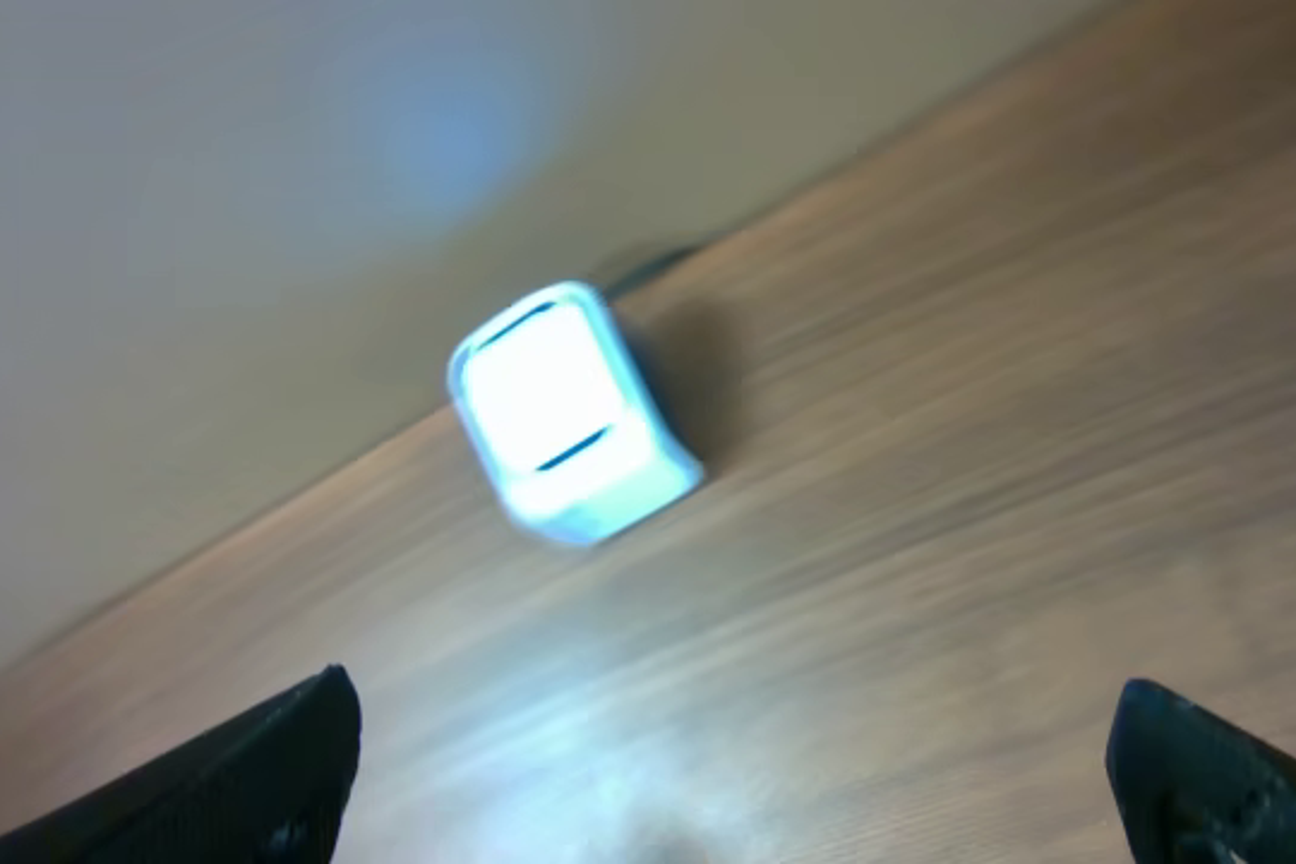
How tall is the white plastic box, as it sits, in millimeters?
~88 mm.

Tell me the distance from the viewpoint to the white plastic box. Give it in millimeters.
~421 mm.

